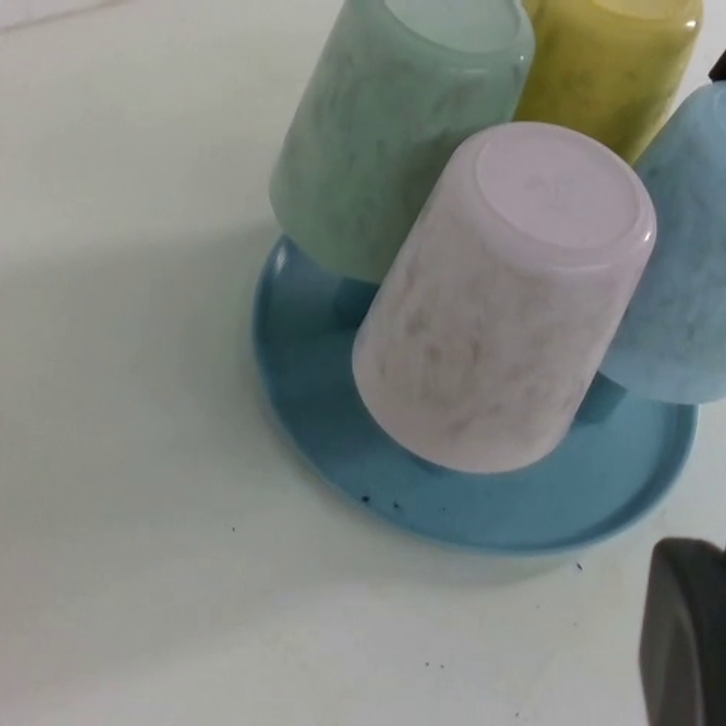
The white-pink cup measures 6.7 centimeters across.
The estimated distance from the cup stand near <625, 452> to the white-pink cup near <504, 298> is 18.6 centimeters.
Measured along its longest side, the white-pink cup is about 11.0 centimeters.
